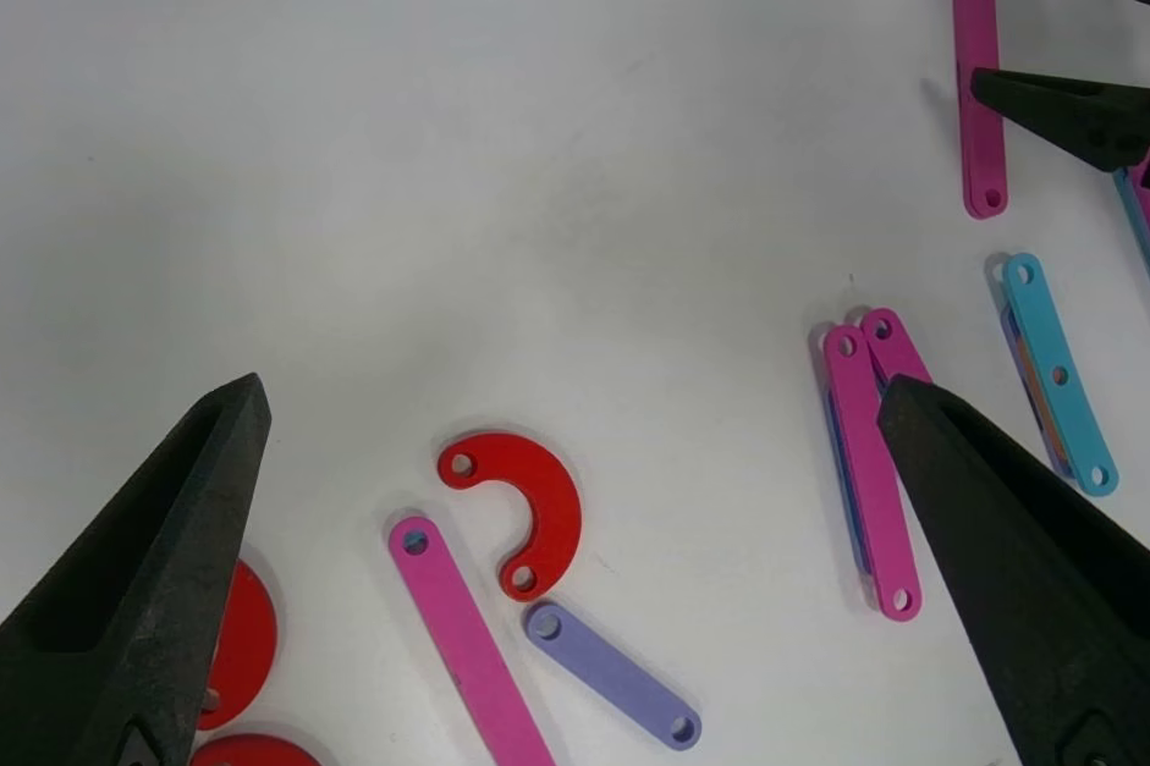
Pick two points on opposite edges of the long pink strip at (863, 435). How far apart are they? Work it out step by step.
Physical size ≈ 13.0 cm
Opposite edges: (840, 326), (903, 621)
Apparent size = √((903 − 840)² + (621 − 326)²) = 302 px
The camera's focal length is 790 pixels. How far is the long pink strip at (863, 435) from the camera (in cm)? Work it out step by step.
Depth = focal length × physical size / apparent size = 790 × 13.0 / 302 = 34.0 cm
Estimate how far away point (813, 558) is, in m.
0.342
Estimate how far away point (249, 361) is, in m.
0.298
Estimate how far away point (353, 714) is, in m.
0.298
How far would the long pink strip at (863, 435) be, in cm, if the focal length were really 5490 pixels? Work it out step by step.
Depth = focal length × physical size / apparent size = 5490 × 13.0 / 302 = 236.3 cm
